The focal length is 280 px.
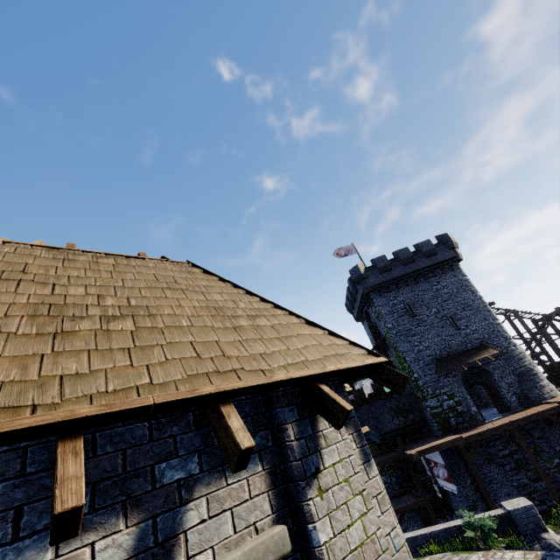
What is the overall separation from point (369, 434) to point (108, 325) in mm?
7926

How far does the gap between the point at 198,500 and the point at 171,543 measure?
336 mm

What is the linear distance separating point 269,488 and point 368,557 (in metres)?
1.26

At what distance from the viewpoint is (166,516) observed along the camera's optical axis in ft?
7.86

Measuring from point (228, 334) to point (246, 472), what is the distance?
1.57m

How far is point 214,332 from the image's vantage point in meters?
3.76

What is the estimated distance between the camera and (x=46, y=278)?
12.0ft

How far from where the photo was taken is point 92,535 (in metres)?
2.10

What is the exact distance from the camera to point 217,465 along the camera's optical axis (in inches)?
111

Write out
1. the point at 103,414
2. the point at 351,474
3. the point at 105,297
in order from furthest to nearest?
1. the point at 105,297
2. the point at 351,474
3. the point at 103,414

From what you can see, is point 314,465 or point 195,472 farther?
point 314,465

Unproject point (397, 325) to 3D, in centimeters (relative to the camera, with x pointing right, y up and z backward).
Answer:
(1164, -446, -2769)

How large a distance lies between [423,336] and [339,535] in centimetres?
2745

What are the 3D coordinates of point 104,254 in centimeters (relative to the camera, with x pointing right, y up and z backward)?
(-316, 47, -505)

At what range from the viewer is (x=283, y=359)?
143 inches

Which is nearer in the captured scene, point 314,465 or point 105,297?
point 314,465

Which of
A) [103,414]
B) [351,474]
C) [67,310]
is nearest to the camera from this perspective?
[103,414]

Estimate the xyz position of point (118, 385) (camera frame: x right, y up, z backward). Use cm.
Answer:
(-138, -90, -240)

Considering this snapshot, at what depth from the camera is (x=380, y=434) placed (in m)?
25.3

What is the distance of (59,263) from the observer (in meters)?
4.15

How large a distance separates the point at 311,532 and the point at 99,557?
1.87 meters

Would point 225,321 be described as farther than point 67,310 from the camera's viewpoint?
Yes

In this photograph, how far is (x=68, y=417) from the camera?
197 cm
